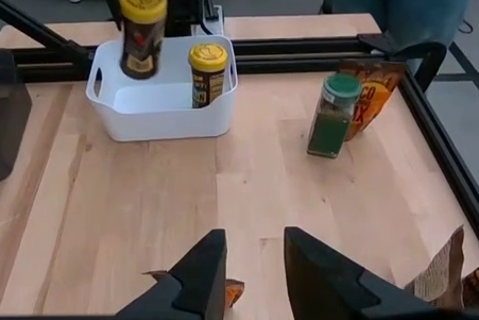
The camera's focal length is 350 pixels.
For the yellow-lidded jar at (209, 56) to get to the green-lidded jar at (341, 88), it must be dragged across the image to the right.
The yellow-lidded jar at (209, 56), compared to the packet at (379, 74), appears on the left side in the image.
